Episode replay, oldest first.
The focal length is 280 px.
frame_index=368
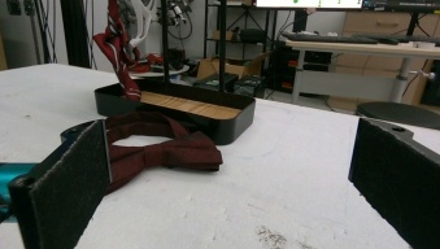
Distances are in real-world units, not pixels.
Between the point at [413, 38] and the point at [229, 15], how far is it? I'd say 2.05 m.
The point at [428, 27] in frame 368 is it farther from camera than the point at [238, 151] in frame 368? Yes
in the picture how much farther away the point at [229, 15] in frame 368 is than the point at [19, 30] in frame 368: Something like 1.23 m.
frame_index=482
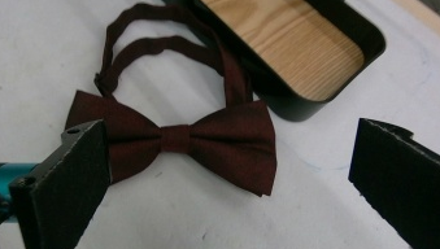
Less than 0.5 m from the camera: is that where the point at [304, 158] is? Yes
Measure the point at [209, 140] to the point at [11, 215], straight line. About 0.11 m apart.
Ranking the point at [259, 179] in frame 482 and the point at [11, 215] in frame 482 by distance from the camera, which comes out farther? That's the point at [259, 179] in frame 482.
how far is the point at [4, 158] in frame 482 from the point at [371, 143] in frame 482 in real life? 0.18 m or so.
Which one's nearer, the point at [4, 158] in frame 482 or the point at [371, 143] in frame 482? the point at [371, 143] in frame 482
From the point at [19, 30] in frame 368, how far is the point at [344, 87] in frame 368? Approximately 2.30 m.
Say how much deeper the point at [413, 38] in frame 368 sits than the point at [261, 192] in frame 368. Just about 1.29 m.
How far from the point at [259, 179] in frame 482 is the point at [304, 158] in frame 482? Looks like 0.05 m.
